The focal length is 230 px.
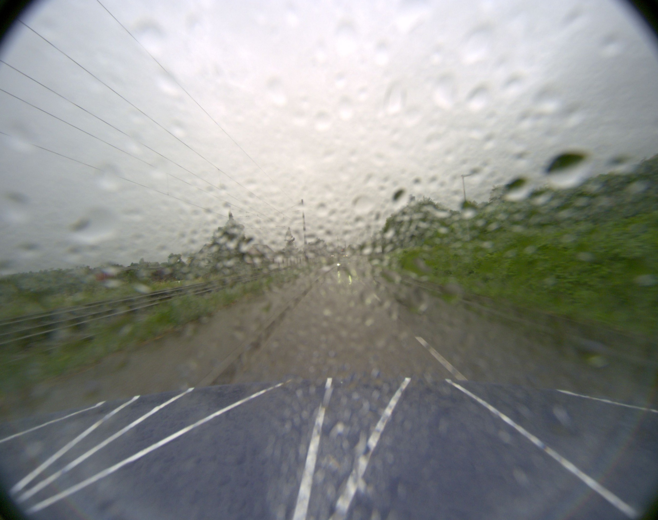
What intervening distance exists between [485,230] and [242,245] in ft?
95.1

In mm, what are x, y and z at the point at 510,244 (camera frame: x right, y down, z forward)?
(7770, -776, 9960)

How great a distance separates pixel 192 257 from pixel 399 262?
36969 mm

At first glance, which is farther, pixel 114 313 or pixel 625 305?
pixel 114 313

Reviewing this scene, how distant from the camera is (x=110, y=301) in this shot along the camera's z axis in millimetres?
12268

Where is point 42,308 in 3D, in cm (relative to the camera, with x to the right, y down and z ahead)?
(-1220, 193, 979)

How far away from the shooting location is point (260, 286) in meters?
10.2

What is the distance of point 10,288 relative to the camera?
22.0 metres

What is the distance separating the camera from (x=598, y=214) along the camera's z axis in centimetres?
1056

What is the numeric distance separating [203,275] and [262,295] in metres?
37.3

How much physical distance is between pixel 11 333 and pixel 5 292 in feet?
82.1

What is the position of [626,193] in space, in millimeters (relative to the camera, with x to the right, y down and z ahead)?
(12210, -2844, 9541)

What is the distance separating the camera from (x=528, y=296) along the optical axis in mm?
6345

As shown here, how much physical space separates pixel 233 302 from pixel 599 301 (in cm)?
942

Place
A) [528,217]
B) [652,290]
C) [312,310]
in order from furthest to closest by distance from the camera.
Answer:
[528,217] > [312,310] > [652,290]

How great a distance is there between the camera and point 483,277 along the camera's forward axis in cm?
887

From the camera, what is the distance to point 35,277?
26.9 m

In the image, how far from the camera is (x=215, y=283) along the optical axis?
762 inches

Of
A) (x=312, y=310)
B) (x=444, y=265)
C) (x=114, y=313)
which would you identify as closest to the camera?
(x=312, y=310)

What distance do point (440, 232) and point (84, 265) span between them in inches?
1962

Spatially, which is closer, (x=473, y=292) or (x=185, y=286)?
(x=473, y=292)

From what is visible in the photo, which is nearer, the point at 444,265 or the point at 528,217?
the point at 444,265

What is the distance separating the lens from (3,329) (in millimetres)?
7118
